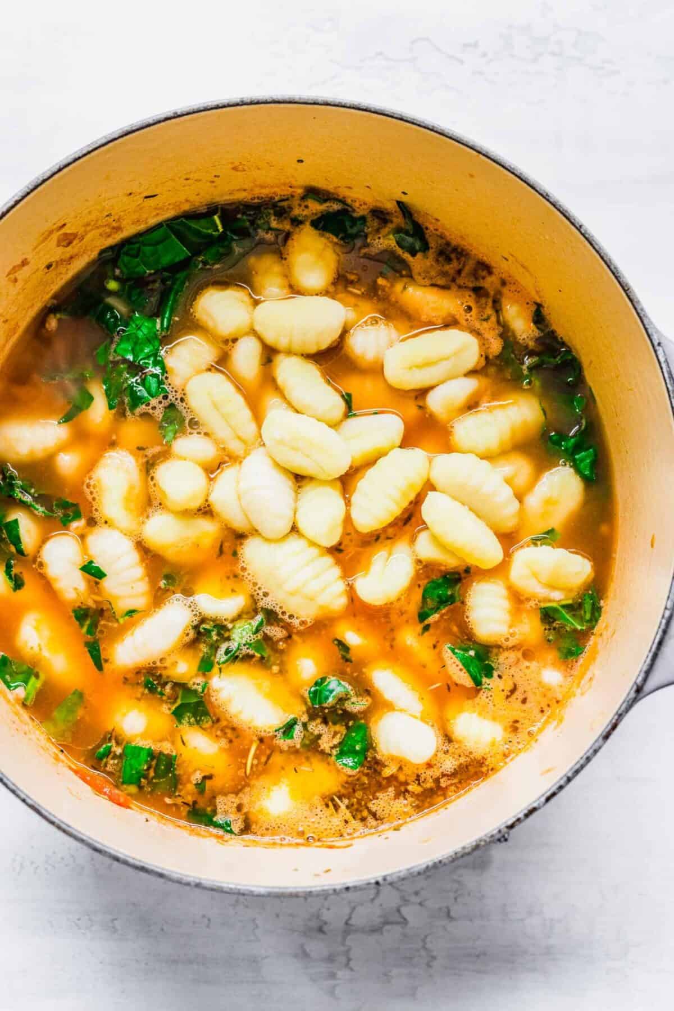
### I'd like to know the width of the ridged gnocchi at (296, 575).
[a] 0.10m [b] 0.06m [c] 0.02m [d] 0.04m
c

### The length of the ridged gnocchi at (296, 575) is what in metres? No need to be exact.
0.04m

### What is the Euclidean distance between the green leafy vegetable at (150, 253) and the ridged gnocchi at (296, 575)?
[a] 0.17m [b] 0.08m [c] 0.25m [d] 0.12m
d

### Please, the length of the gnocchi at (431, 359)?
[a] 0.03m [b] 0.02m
a

